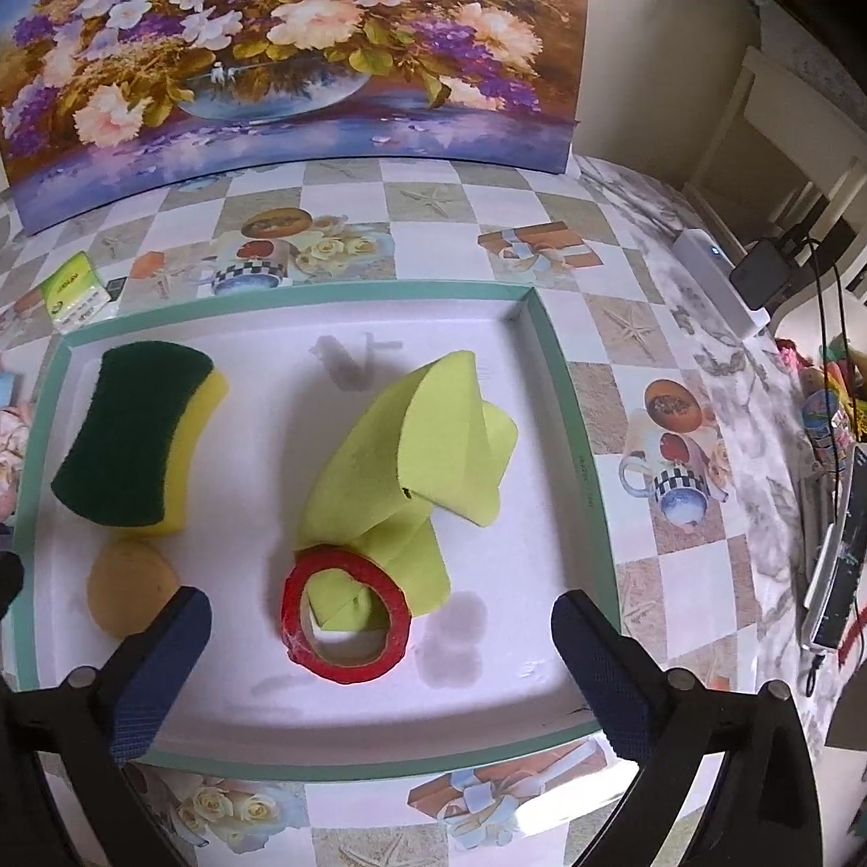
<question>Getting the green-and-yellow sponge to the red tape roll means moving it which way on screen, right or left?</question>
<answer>right</answer>
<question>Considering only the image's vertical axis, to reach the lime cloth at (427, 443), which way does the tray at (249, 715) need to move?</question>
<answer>up</answer>
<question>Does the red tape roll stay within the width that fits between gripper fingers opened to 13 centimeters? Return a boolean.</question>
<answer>True</answer>
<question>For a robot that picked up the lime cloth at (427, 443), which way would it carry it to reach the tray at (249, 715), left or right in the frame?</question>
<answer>left</answer>
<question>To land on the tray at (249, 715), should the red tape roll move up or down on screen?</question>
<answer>down</answer>
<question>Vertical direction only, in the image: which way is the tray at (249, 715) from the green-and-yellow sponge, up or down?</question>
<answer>down</answer>
